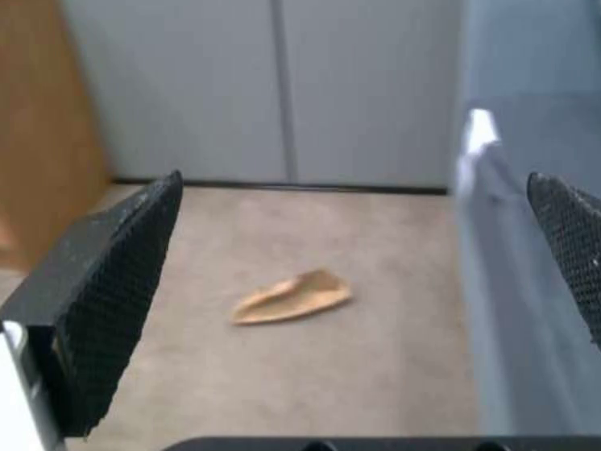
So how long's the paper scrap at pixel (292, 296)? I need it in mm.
Approx. 232 millimeters
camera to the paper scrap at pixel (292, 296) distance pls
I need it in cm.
Approx. 77.7 centimeters
